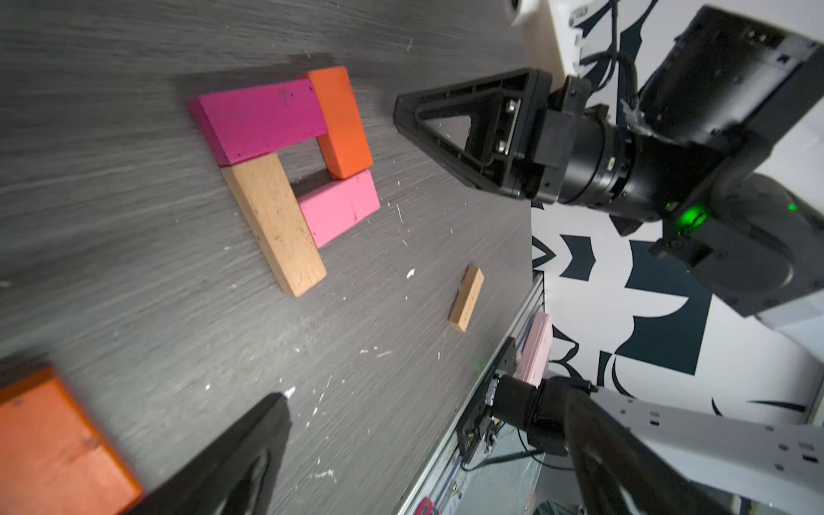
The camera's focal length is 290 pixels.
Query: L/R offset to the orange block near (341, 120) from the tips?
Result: About 5 cm left.
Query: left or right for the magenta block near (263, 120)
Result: Left, that's it.
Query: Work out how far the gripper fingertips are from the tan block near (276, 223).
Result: It measures 12 cm.
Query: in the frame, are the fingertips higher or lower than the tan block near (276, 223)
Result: In the frame, the fingertips appear lower than the tan block near (276, 223).
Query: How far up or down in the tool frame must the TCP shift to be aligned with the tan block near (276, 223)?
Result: It's 3 cm up.
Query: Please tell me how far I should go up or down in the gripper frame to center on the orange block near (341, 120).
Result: You'd move 7 cm up.
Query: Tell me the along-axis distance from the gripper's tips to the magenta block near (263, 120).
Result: That'd be 10 cm.
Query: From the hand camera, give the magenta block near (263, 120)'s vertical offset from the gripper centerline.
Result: That's 8 cm up, gripper frame.
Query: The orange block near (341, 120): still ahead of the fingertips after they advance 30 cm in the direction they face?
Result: No.
